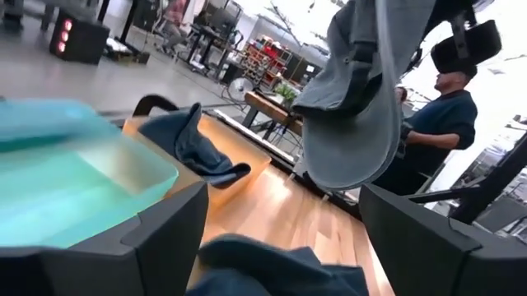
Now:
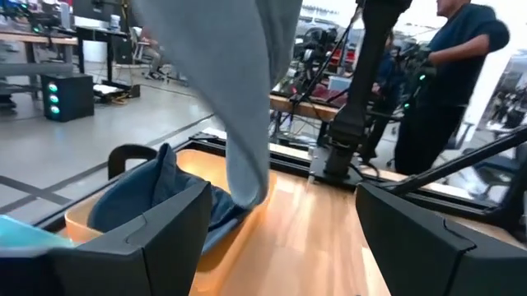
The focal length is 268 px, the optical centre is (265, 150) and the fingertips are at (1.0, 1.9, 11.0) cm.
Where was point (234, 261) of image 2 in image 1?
[226, 201]
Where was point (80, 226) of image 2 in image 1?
[133, 130]
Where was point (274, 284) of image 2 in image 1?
[250, 226]
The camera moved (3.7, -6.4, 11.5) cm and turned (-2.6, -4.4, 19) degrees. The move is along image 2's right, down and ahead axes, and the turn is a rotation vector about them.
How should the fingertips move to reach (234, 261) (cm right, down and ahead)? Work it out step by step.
Match in image 1: (226, 201)
Lens distortion: small
With the camera's turn undone = (226, 201) rotated by (2.6, 4.4, -19) degrees = (263, 195)
Shift in y = 195 - 261 = -66 px
Pixels from centre = 195 - 150 = 45 px
Depth = (focal length * move down - pixels from centre * move ahead) / shift = (268 * (-6.4) - 45 * 11.5) / (-66) = (-1715.2 - 517.5) / (-66) = -2232.7 / (-66) = 33.8 cm
Right of the camera: about -4.0 cm
Down from the camera: about 14.2 cm
From the fingertips = (right, down, depth) - fingertips = (-4.0, 14.2, 33.8) - (1.0, 1.9, 11.0) = (-5.0, 12.3, 22.8) cm
Between the fingers? no
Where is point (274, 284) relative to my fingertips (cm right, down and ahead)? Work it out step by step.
Match in image 1: (250, 226)
Lens distortion: small
With the camera's turn undone = (250, 226) rotated by (2.6, 4.4, -19) degrees = (294, 211)
Shift in y = 211 - 284 = -73 px
Pixels from centre = 211 - 150 = 61 px
Depth = (focal length * move down - pixels from centre * move ahead) / shift = (268 * (-6.4) - 61 * 11.5) / (-73) = (-1715.2 - 701.5) / (-73) = -2416.7 / (-73) = 33.1 cm
Right of the camera = (x - centre x) * depth / focal length = (274 - 265) * 33.1 / 268 = 1.1 cm
Down from the camera = (y - centre y) * depth / focal length = (284 - 150) * 33.1 / 268 = 16.6 cm
From the fingertips = (right, down, depth) - fingertips = (1.1, 16.6, 33.1) - (1.0, 1.9, 11.0) = (0.1, 14.7, 22.1) cm
Between the fingers? no
